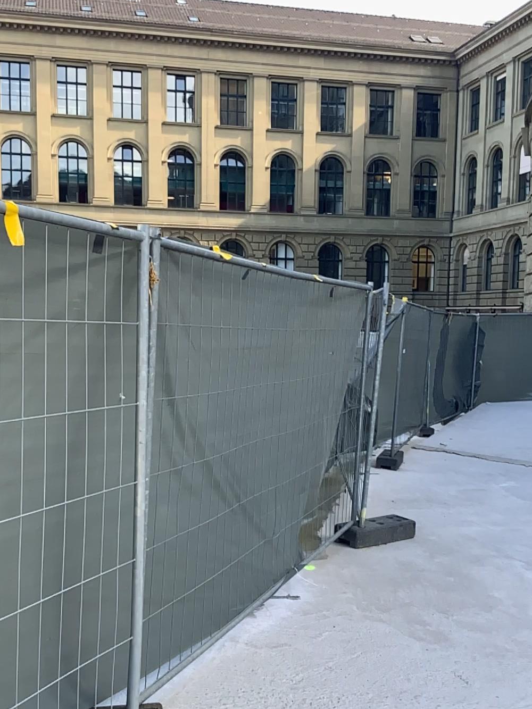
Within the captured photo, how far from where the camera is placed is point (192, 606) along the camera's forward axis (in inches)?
163

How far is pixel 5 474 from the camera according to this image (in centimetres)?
267

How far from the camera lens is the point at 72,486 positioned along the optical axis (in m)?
3.15

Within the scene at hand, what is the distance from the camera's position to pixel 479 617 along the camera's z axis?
4.76 metres

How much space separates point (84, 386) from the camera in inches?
120

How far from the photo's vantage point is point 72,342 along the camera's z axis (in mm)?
2952

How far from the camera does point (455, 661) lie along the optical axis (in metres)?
4.15

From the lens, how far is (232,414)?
461 cm

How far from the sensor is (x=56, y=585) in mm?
3234

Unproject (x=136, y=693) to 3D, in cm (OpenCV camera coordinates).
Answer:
(-52, 137, 338)
